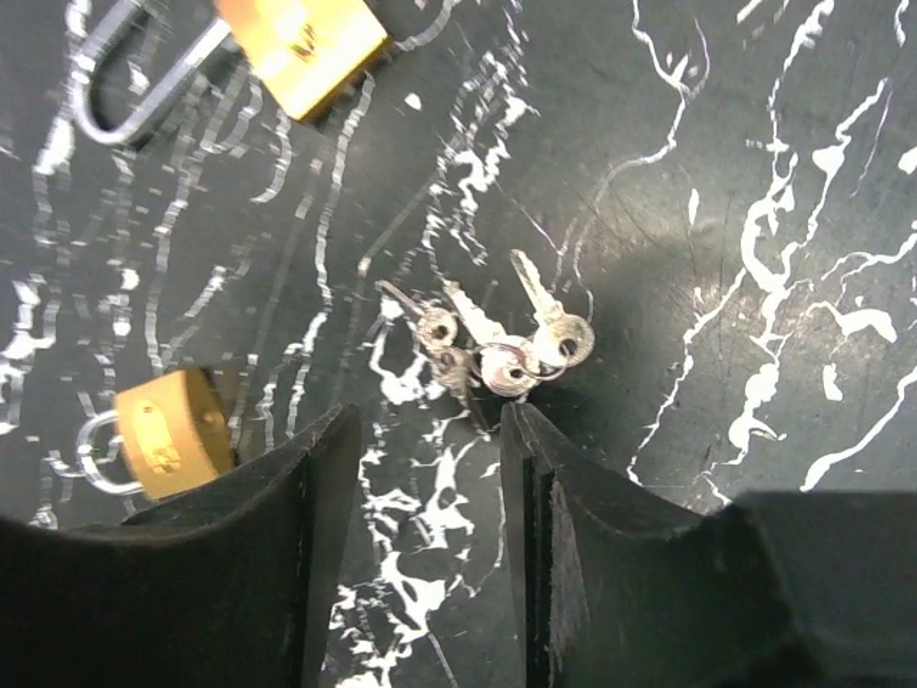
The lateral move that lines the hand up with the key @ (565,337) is 45 mm right.
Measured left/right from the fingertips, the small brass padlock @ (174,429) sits 105 mm left.
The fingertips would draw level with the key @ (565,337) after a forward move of 42 mm.
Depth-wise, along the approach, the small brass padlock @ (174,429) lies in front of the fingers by 37 mm.
